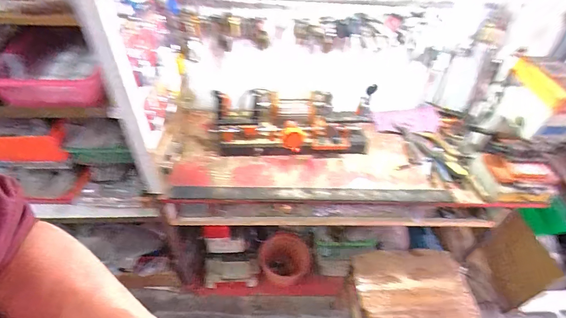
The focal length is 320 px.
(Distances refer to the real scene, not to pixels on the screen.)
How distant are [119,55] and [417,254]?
105.5 cm

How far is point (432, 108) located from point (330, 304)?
0.879 metres

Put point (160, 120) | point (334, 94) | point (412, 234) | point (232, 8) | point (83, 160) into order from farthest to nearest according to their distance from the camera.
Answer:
point (412, 234) → point (334, 94) → point (232, 8) → point (83, 160) → point (160, 120)

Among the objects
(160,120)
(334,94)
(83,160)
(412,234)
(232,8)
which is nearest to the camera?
(160,120)

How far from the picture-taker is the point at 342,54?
1.028 meters

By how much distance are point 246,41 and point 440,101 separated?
2.541 ft

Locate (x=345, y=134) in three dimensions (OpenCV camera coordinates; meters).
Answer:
(0.198, -0.078, 1.011)

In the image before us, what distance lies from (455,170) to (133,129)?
0.927 metres

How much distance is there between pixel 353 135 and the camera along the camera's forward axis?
1.016 m

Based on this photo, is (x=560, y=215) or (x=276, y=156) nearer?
(x=276, y=156)

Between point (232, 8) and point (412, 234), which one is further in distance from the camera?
point (412, 234)

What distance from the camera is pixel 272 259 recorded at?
4.272 feet

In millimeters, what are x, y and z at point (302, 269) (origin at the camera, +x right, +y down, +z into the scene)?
(75, 430, 1241)

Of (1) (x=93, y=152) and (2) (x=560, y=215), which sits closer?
(1) (x=93, y=152)

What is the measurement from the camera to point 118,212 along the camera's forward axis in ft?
3.056

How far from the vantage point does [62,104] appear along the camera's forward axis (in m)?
0.686

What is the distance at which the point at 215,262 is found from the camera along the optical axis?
1.246 meters

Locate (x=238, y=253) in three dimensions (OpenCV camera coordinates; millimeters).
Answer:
(-176, 374, 1255)

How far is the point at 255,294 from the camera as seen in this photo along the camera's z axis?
1315 millimetres

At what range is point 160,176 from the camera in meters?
0.829

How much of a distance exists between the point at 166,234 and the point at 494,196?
1128mm

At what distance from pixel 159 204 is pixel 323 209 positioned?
0.494 meters

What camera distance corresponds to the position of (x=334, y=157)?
1.023 meters
